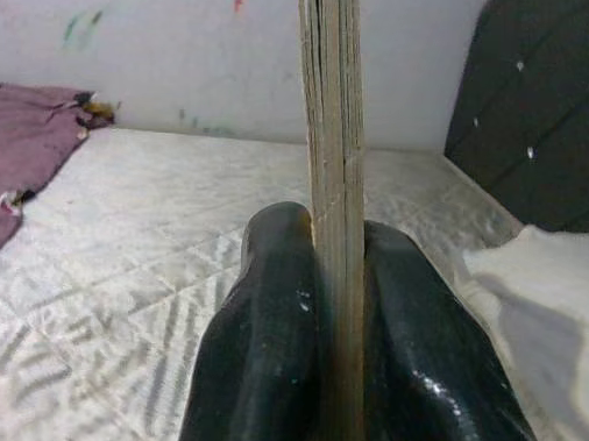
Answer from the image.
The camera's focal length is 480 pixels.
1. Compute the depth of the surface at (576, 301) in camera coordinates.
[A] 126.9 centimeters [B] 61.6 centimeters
[B] 61.6 centimeters
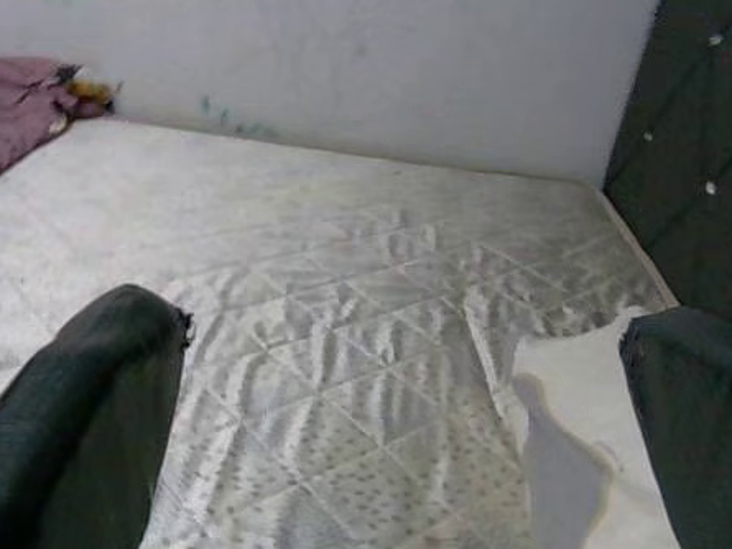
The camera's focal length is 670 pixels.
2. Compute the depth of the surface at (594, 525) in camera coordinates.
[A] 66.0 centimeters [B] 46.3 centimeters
[B] 46.3 centimeters
